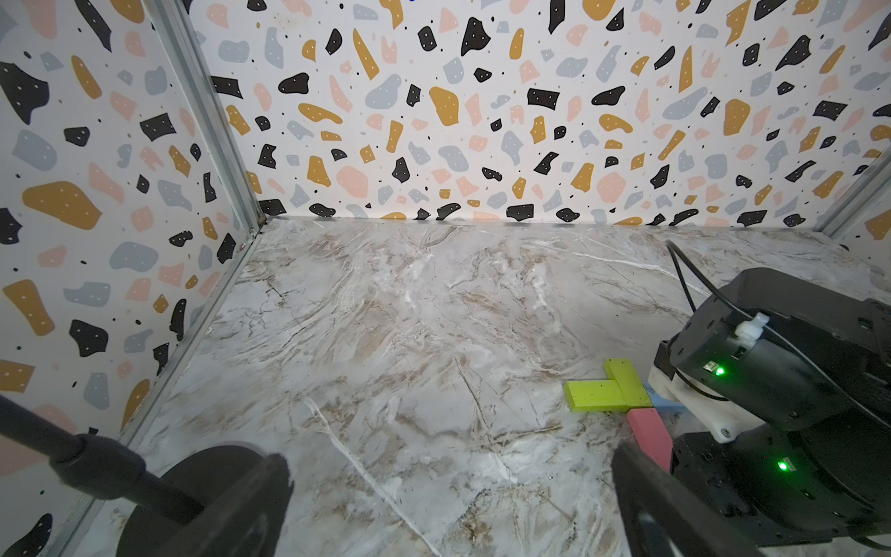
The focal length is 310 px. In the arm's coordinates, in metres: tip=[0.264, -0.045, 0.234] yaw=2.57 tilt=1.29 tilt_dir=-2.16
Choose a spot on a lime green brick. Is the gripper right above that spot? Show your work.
Lime green brick: pixel (620, 370)
Spot straight below the gripper: below the image
Error right in the image ≈ 0.224 m
Error up in the image ≈ 0.174 m
Image right, in the arm's axes = (cos(yaw), sin(yaw)) = (cos(2.57), sin(2.57)) = (-0.841, 0.541)
Image up, in the arm's axes = (-sin(yaw), cos(yaw)) = (-0.541, -0.841)
Move = error right × image right + error up × image up = 0.224 × (-0.841, 0.541) + 0.174 × (-0.541, -0.841) = (-0.283, -0.025) m
New position = tip + move = (0.264, -0.045) + (-0.283, -0.025) = (-0.019, -0.070) m
Length of the move = √((-0.283)² + (-0.025)²) = 0.284 m
Lined up (within 0.02 m)? 0.284 ≥ 0.02, so no
